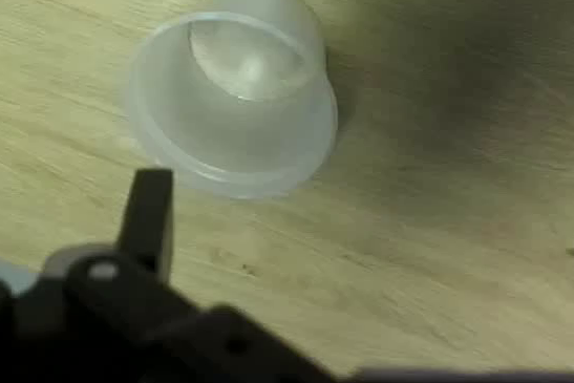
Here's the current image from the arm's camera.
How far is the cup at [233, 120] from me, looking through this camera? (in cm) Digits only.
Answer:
46.5
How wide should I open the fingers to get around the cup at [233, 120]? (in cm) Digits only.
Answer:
11.7
